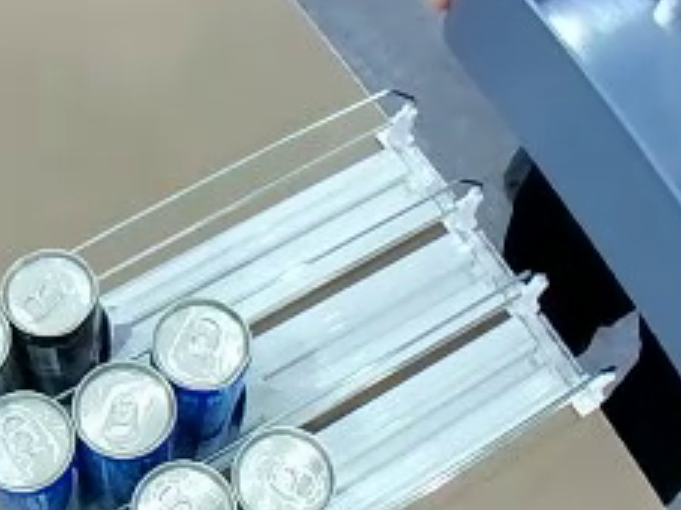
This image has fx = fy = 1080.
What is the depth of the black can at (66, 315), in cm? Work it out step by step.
Actual span ≈ 4.9 cm
Endpoints: (15, 336), (101, 302)
Apparent span = √((101 − 15)² + (336 − 302)²) = 92 px
Distance = focal length × actual span ÷ apparent span = 1080 × 4.9 ÷ 92 = 57.5 cm
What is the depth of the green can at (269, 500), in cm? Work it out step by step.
Actual span ≈ 4.4 cm
Endpoints: (237, 499), (327, 502)
Apparent span = √((327 − 237)² + (502 − 499)²) = 90 px
Distance = focal length × actual span ÷ apparent span = 1080 × 4.4 ÷ 90 = 52.8 cm
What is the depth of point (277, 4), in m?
0.79
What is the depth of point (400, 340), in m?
0.70
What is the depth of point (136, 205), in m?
0.73
